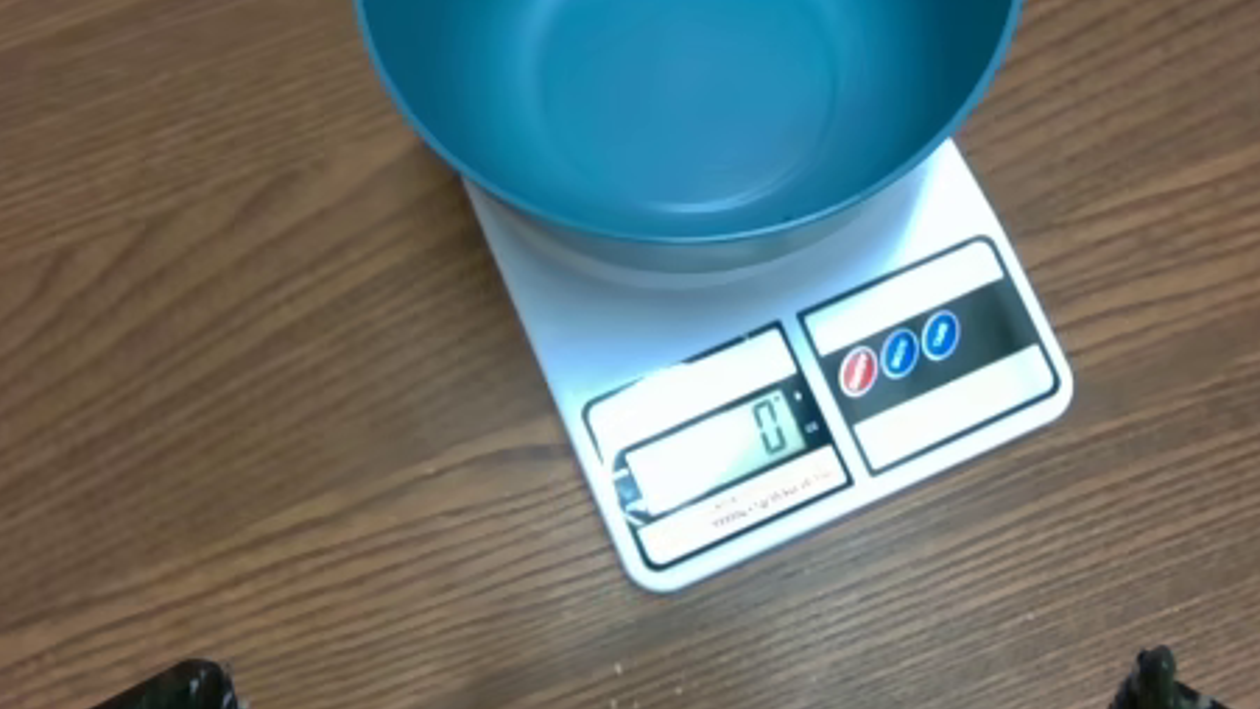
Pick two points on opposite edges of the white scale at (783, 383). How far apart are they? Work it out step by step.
Real size ≈ 15.1 cm
Opposite edges: (555, 397), (993, 215)
Apparent size = √((993 - 555)² + (397 - 215)²) = 474 px
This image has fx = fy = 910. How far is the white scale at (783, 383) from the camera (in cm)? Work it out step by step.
Depth = focal length × real size / apparent size = 910 × 15.1 / 474 = 29.0 cm
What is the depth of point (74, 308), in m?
0.31
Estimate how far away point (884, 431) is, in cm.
28.0
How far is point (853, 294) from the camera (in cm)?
28.5
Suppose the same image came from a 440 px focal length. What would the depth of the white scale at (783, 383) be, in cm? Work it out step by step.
Depth = focal length × real size / apparent size = 440 × 15.1 / 474 = 14.0 cm
